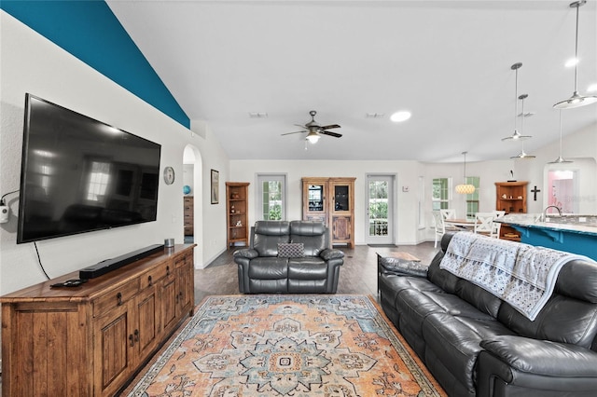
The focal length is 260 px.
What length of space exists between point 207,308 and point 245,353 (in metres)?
1.13

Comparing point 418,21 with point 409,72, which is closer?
point 418,21

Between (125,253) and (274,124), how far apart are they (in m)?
3.44

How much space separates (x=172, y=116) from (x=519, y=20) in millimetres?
4579

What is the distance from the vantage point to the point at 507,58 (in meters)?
3.36

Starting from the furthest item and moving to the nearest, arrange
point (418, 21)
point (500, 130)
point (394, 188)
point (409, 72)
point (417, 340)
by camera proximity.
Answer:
1. point (394, 188)
2. point (500, 130)
3. point (409, 72)
4. point (418, 21)
5. point (417, 340)

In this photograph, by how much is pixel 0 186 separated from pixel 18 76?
0.73 metres

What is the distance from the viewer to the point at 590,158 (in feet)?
20.8

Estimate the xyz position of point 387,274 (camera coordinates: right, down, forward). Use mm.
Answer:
(1106, 944, 3186)

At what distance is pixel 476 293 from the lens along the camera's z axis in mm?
2295

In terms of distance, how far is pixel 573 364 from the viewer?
4.21 ft

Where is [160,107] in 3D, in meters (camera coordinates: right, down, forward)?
(-1.96, -1.29, 3.65)

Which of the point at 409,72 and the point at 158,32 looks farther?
the point at 409,72

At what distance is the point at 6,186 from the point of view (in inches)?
63.7

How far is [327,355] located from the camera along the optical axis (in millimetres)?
2244

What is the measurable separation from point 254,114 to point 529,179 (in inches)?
299

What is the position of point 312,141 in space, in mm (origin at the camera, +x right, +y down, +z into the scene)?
(228, -966, 4320)

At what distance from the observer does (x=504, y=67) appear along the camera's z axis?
3549 mm

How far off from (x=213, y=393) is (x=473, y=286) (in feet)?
7.71

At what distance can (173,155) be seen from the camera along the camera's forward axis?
3781 mm

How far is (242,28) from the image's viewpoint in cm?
283

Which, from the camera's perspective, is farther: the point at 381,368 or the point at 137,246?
the point at 137,246

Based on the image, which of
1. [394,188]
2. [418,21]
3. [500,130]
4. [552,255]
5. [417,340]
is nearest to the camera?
[552,255]
